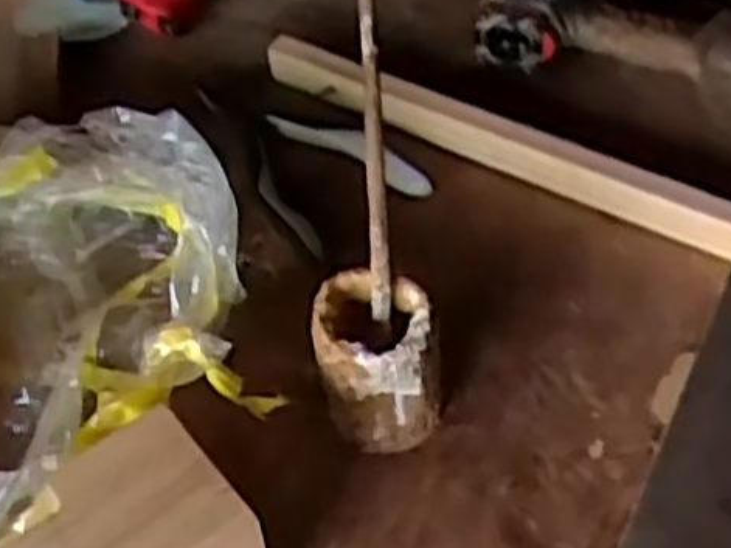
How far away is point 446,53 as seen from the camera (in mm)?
838

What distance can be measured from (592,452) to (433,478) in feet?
0.298

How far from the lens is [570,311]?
2.275ft

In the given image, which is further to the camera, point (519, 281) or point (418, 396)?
point (519, 281)

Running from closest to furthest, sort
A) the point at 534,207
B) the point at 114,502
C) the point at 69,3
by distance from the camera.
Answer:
the point at 114,502 → the point at 534,207 → the point at 69,3

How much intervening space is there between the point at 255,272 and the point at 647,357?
0.252m

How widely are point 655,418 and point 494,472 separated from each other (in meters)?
0.096

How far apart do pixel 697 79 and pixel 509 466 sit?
1.019 ft

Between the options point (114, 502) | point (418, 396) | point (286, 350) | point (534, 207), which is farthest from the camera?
point (534, 207)

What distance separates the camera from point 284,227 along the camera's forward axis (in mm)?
721

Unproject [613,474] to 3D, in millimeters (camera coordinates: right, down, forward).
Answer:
(137, 111, 620)

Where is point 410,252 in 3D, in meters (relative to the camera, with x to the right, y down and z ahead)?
(0.028, -0.014, 0.717)

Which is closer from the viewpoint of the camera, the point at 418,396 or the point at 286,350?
the point at 418,396

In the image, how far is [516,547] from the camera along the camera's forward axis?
1.965ft

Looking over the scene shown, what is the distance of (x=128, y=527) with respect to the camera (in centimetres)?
50.8

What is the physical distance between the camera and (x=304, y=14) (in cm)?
82.1

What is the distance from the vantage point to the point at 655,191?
0.694 m

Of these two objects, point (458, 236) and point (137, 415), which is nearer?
point (137, 415)

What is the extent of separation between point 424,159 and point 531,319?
5.30 inches

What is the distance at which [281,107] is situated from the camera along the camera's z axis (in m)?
0.786

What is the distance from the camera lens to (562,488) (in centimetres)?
61.5

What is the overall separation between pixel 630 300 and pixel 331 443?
0.672 ft

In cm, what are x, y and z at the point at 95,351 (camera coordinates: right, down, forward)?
(-16.2, 4.7, 66.3)
